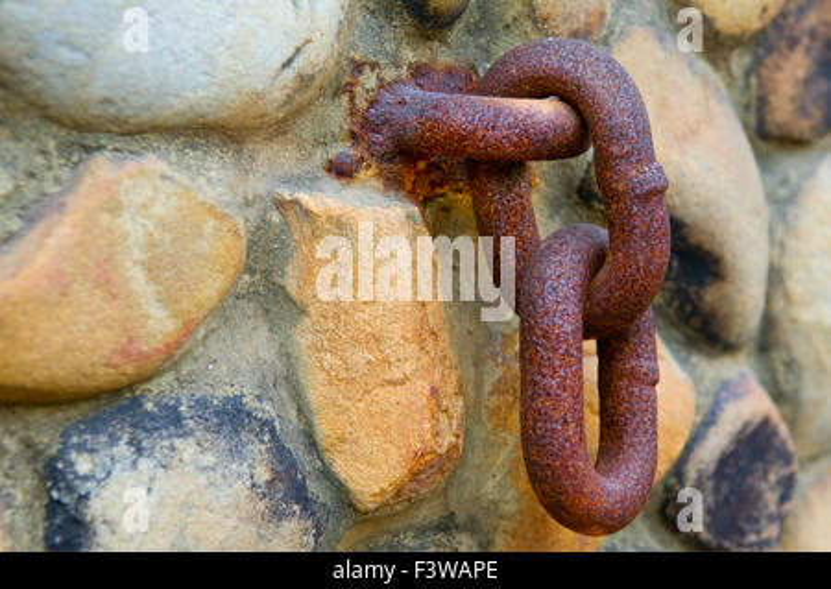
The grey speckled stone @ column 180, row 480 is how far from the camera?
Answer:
49.6 centimeters
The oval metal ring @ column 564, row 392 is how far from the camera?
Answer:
50.9 centimeters
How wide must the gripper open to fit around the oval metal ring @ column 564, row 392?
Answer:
5.5 centimeters
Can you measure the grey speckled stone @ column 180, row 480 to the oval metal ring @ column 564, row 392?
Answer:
15.6 centimeters
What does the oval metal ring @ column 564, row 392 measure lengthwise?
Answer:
12.4 centimeters
